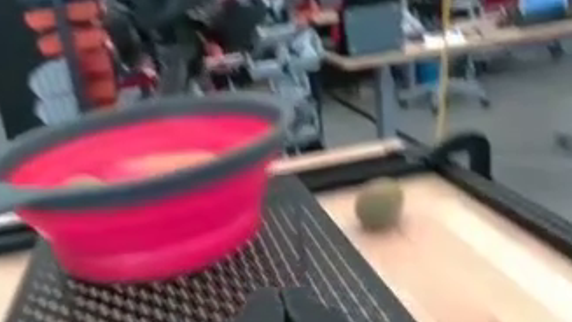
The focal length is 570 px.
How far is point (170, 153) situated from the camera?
1.436 feet

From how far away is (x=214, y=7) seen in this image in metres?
0.602

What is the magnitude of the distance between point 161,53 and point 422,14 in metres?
2.469

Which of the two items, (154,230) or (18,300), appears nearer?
(154,230)

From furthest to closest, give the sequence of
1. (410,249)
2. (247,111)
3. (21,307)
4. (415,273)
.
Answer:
(410,249), (415,273), (247,111), (21,307)

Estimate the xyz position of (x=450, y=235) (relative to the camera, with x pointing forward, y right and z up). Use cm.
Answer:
(64.4, 18.0, -8.4)

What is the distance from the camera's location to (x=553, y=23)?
8.366 ft

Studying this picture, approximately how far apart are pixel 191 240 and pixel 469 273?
1.143 ft

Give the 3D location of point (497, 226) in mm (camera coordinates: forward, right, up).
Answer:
(649, 232, -74)

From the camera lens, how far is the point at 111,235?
290mm

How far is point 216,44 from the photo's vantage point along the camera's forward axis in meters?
0.616

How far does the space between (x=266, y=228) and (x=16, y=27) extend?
430.5 centimetres

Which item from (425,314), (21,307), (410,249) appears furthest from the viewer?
(410,249)

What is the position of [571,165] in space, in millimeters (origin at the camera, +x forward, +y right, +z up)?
(3017, 1423, -32)

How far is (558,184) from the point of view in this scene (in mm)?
2824

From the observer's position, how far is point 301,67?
2314 mm

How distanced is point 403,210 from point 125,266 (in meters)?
0.475

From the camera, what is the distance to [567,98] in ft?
13.616

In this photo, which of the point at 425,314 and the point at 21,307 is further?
the point at 425,314

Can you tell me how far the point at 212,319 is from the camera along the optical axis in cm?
28.9

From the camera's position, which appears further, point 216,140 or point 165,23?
point 165,23

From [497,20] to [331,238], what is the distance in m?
2.669
